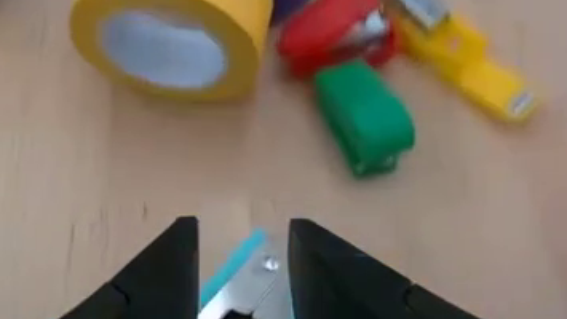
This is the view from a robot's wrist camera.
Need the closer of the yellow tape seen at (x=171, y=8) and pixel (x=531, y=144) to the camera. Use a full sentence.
Between the yellow tape seen at (x=171, y=8) and pixel (x=531, y=144), the lens is nearest to the yellow tape seen at (x=171, y=8).
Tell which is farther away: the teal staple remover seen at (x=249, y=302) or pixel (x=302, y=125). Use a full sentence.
Depth comparison of the teal staple remover seen at (x=249, y=302) and pixel (x=302, y=125): the farther is pixel (x=302, y=125).
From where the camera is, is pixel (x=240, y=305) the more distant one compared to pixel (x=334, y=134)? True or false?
False
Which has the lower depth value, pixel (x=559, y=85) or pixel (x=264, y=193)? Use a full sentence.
Comparing pixel (x=559, y=85) and pixel (x=264, y=193), the smaller distance from the camera belongs to pixel (x=264, y=193).
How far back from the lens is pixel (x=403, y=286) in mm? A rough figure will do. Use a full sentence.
The scene depth at pixel (x=403, y=286) is 78 millimetres.
